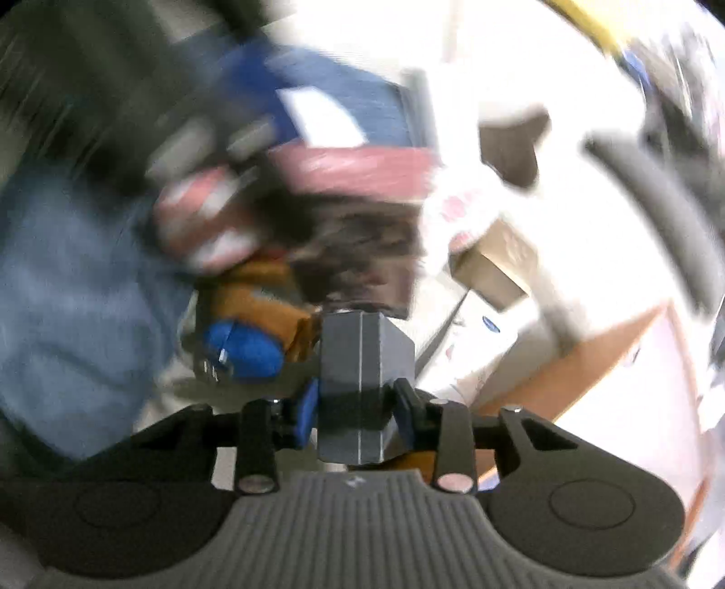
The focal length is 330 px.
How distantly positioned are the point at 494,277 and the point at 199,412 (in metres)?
0.250

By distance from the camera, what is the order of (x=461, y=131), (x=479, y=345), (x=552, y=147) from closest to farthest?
(x=461, y=131)
(x=479, y=345)
(x=552, y=147)

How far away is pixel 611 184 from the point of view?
1.774ft

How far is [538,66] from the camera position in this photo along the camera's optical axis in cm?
35.8

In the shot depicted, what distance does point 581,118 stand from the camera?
0.475 m

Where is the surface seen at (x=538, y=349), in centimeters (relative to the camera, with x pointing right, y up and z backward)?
(17.8, -4.3, -29.6)

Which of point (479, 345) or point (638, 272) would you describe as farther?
point (638, 272)

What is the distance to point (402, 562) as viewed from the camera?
0.121 ft

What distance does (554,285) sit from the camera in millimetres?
335

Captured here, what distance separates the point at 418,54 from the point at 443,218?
0.224 m

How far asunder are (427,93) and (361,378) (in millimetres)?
219

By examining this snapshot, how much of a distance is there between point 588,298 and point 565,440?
36.6 cm

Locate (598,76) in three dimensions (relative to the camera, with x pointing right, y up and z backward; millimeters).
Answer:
(474, 446, -417)

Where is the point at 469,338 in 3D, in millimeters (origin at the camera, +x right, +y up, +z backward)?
(95, -28, -273)

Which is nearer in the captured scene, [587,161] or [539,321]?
[539,321]

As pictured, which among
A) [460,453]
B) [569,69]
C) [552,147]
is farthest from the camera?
[552,147]

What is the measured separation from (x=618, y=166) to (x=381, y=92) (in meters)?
0.649

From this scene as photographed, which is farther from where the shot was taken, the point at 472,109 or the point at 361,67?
the point at 361,67

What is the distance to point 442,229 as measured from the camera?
0.215 metres

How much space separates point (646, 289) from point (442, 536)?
60.1 cm

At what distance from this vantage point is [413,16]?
0.253 m

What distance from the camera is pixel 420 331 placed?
265 mm

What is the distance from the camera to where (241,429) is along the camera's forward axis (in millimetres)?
78
